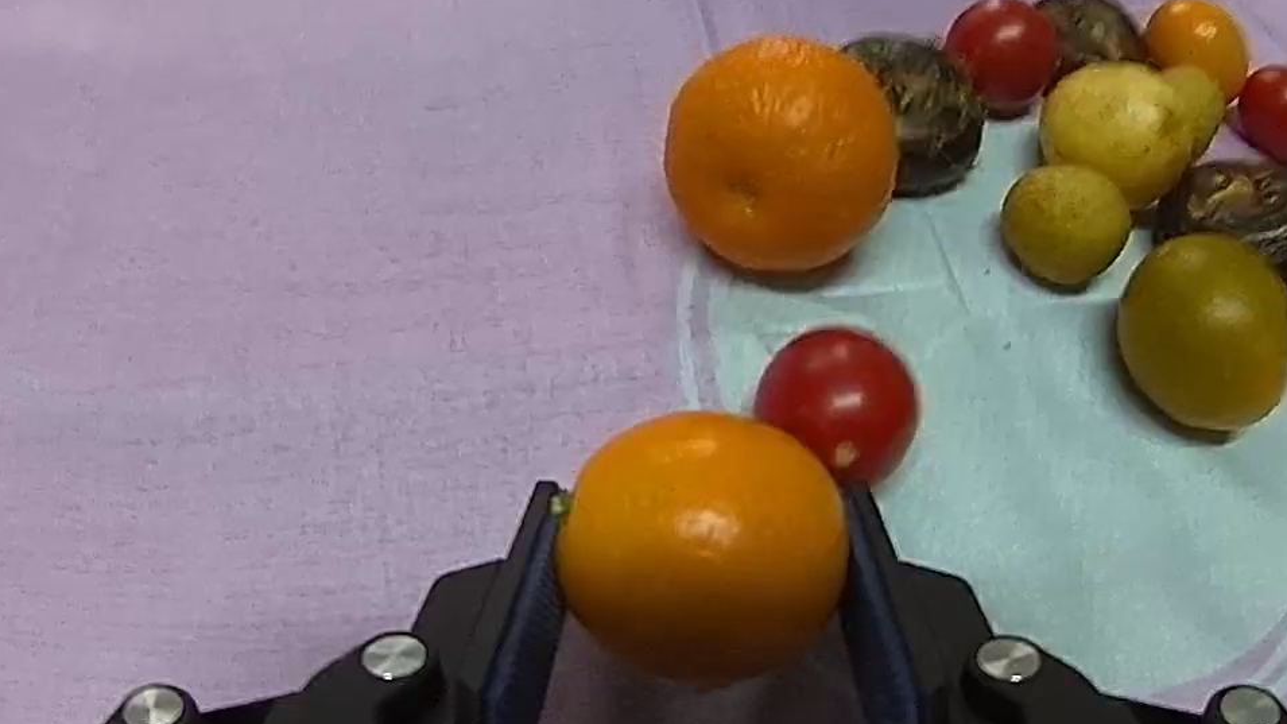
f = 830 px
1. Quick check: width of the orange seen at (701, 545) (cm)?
Around 3.6 cm, I'd say.
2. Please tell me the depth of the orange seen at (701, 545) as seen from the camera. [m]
It's about 0.093 m away.
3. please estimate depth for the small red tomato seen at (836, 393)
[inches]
That's 4.9 in.
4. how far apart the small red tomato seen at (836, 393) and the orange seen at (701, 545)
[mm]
approx 40 mm
